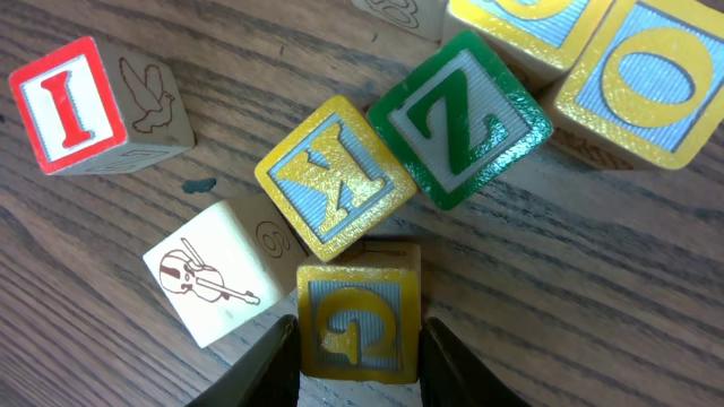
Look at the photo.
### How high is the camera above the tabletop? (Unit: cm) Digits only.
11.5

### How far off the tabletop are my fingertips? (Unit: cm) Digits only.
2.6

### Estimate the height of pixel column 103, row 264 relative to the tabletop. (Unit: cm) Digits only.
0.0

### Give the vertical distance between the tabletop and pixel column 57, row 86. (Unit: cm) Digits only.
3.1

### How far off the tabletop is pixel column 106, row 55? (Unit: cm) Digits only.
2.8

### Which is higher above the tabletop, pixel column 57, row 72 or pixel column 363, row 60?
pixel column 57, row 72

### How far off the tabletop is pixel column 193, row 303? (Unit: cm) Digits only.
3.0

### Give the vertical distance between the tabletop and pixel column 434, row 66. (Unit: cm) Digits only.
3.1

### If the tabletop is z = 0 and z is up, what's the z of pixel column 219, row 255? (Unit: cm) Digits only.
3.0

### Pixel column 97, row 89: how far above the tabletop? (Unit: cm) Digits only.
3.1

